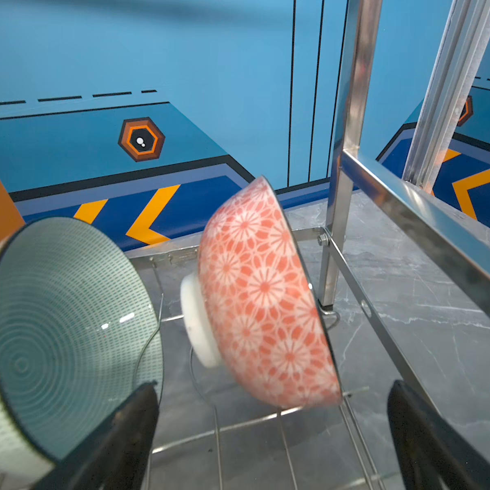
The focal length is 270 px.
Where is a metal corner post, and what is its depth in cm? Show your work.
Position in the image: (439, 106)
Endpoints: (429, 82), (467, 96)
Size in the image = √((467 - 429)² + (96 - 82)²) = 40 px
True size ≈ 6.1 cm
Depth = focal length · true size / size in the image = 270 · 6.1 / 40 = 41.2 cm
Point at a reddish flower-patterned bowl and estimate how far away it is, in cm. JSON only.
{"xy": [255, 325], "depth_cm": 10.2}
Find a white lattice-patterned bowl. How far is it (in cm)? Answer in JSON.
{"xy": [50, 322], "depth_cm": 14.9}
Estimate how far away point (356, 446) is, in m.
0.184
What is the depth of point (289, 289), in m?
0.099
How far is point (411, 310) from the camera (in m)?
0.269
